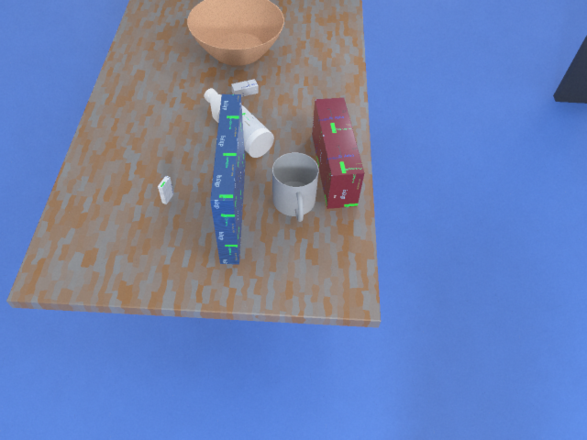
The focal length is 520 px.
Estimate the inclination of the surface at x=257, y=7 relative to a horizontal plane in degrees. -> About 62°
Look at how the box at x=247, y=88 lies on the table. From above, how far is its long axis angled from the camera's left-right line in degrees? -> About 21°
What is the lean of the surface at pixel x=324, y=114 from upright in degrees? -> About 89°
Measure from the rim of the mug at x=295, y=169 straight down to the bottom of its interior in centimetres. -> About 8.5 cm
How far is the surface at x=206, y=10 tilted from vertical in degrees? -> About 27°
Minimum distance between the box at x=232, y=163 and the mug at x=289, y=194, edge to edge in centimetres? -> About 6.0 cm
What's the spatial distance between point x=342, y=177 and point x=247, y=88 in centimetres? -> About 40.0 cm
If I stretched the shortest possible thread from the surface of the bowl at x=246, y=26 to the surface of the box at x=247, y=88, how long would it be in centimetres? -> About 5.9 cm
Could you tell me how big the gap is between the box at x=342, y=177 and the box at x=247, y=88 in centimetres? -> About 18.7 cm
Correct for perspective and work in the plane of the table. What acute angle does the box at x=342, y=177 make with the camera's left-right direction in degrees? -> About 83°
